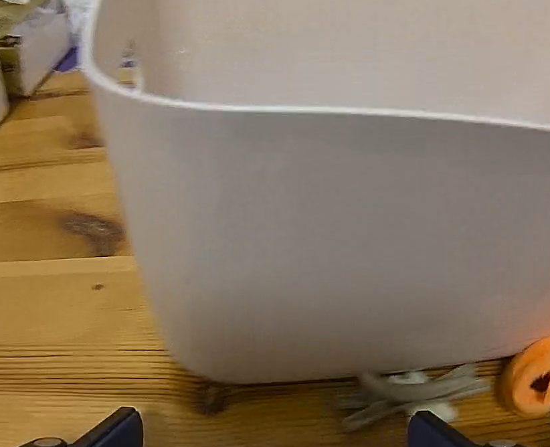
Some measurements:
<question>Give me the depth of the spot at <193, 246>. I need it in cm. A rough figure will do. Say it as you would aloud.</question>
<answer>Twelve centimetres</answer>
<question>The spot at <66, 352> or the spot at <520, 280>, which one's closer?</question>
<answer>The spot at <520, 280></answer>
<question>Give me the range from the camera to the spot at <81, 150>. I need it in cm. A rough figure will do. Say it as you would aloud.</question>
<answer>Twenty-nine centimetres</answer>
